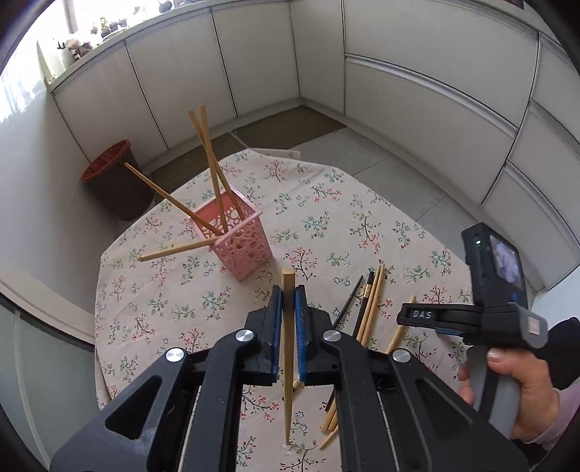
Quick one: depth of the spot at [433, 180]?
0.754 metres

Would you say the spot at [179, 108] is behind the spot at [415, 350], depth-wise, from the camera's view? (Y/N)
Y

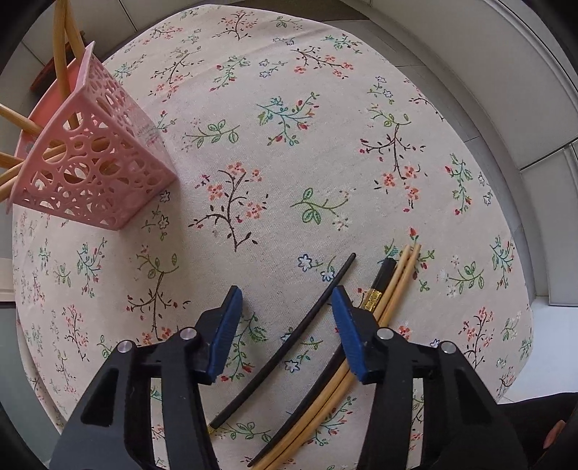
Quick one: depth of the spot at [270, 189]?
0.137 metres

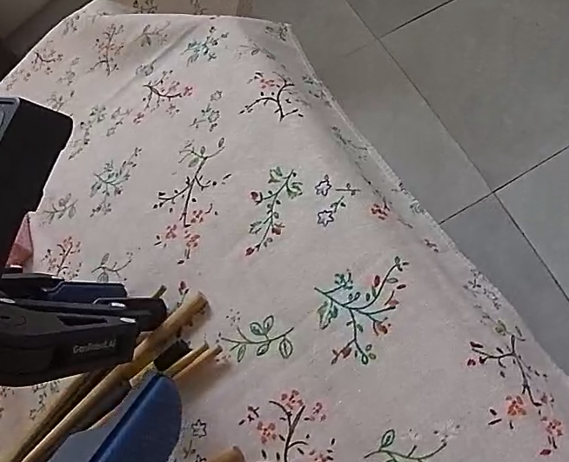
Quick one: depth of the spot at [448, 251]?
0.276 metres

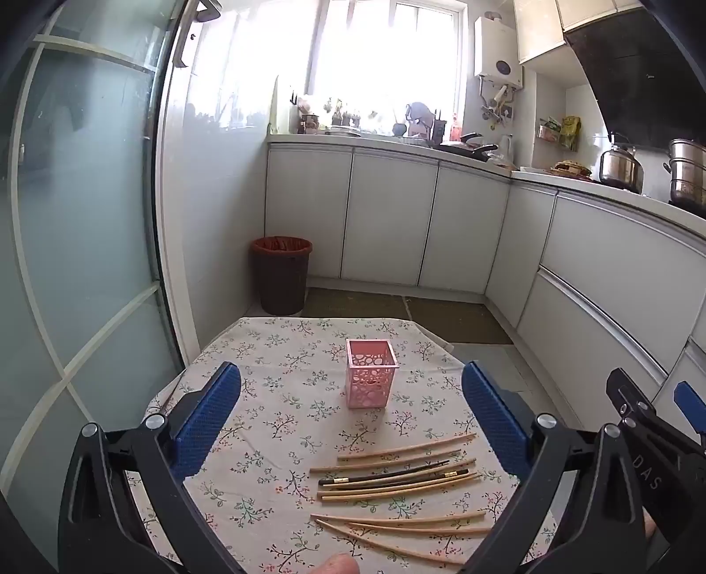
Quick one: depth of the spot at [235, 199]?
0.903 metres

